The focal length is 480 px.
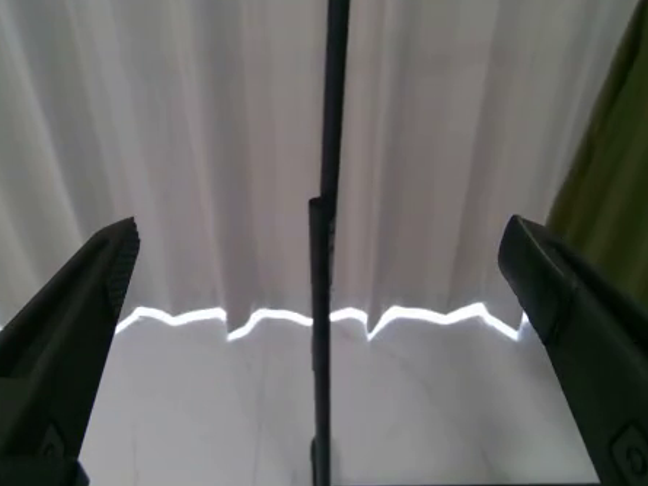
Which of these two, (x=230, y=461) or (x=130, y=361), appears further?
(x=130, y=361)

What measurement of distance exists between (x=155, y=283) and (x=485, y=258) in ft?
3.237

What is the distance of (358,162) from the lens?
123.0 cm

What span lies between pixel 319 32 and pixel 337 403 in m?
0.902

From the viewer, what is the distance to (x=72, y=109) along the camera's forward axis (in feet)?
3.617

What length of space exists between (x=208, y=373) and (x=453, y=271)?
0.763 metres

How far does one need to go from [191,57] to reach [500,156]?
0.787 meters

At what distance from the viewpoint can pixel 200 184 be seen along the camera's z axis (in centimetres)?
122.9

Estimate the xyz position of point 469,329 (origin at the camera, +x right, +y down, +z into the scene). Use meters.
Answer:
(0.436, 0.263, 1.472)

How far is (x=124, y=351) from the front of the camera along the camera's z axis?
53.01 inches

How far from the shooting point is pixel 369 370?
1.329 meters

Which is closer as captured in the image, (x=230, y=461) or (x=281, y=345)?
(x=230, y=461)

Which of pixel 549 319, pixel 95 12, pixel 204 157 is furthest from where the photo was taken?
pixel 204 157

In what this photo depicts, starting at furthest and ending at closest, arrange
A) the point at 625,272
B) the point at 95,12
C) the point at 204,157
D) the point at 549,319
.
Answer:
1. the point at 204,157
2. the point at 95,12
3. the point at 625,272
4. the point at 549,319

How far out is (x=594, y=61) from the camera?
3.649 feet

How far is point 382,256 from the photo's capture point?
1374 millimetres

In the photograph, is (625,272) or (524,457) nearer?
(625,272)

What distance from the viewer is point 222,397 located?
1.229 m

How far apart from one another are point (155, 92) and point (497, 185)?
893 millimetres

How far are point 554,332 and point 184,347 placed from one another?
51.51 inches

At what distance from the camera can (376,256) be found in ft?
4.477

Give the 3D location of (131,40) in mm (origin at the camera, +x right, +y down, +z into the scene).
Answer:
(-432, -457, 1023)

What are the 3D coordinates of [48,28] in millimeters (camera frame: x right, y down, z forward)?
(-612, -479, 993)
